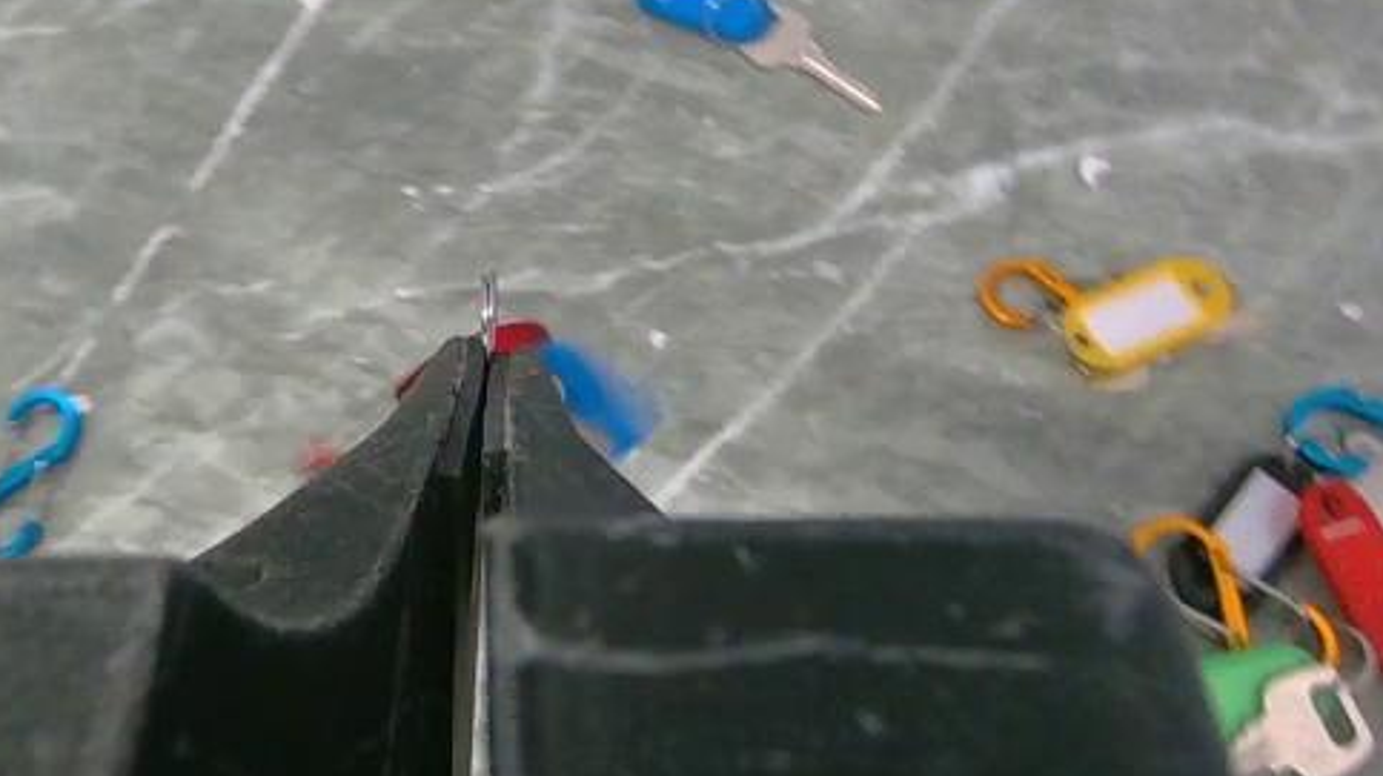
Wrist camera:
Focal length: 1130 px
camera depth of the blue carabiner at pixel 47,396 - 341 mm.
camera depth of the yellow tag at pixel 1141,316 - 304 mm.
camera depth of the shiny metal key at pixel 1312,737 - 263 mm.
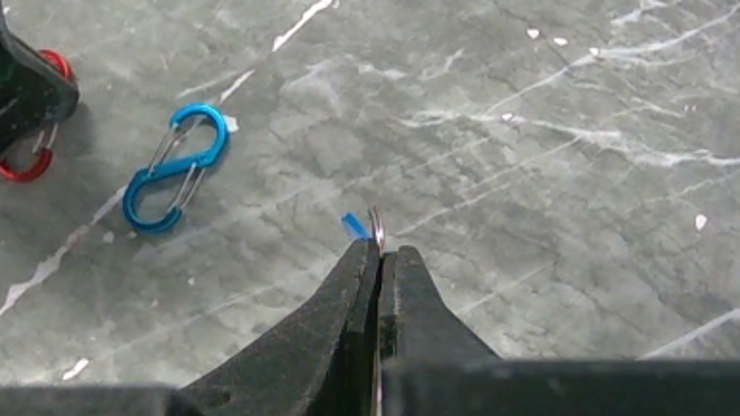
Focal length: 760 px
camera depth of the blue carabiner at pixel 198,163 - 278 mm.
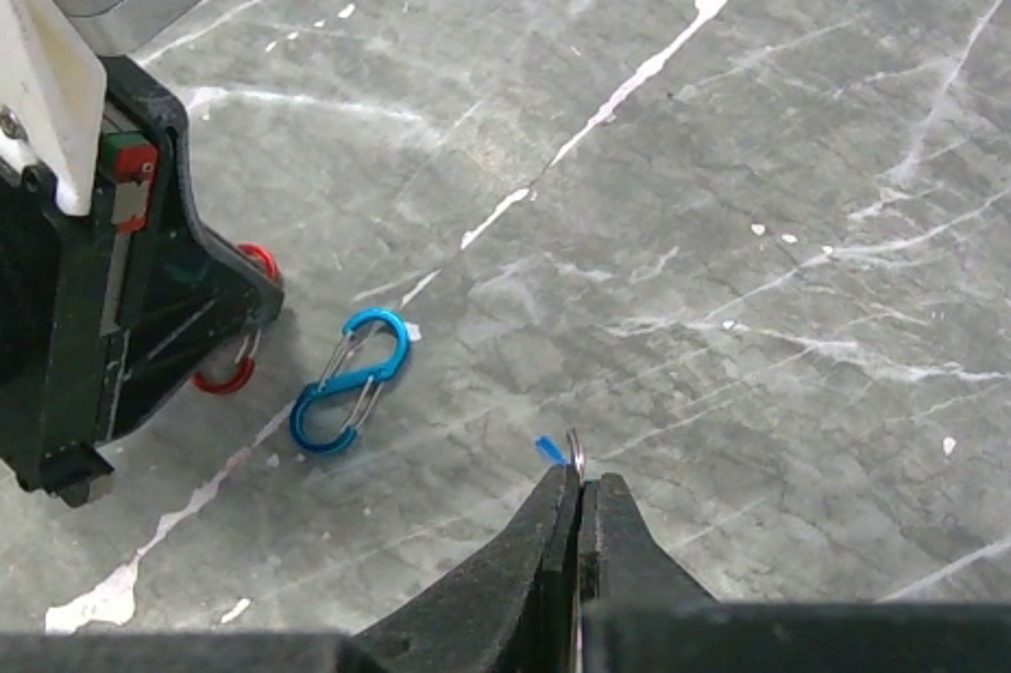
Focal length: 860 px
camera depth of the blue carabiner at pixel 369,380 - 275 mm.
